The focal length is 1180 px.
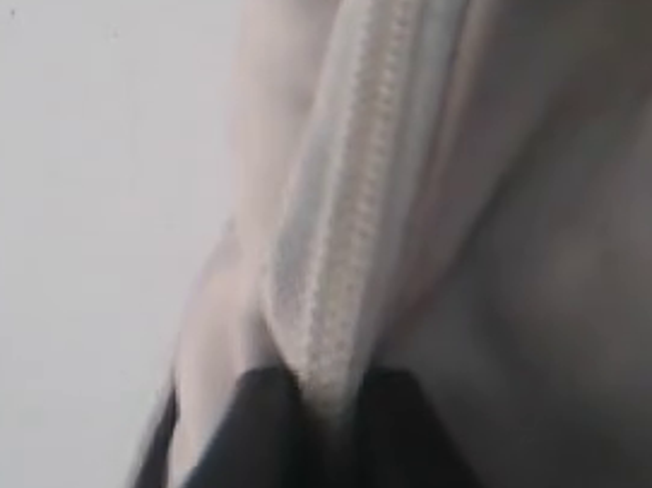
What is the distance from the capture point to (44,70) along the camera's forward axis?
357 mm

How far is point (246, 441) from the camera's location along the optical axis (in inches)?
3.98

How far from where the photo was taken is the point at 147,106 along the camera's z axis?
0.340 meters

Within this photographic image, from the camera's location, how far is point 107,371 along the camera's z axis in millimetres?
321

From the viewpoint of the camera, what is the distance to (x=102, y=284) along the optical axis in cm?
32.9

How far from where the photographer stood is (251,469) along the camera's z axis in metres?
0.096

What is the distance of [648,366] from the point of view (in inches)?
6.46

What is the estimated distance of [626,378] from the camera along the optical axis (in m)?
0.163

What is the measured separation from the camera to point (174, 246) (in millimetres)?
324

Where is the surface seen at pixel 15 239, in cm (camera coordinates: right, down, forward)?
(-9.0, -0.2, 34.4)
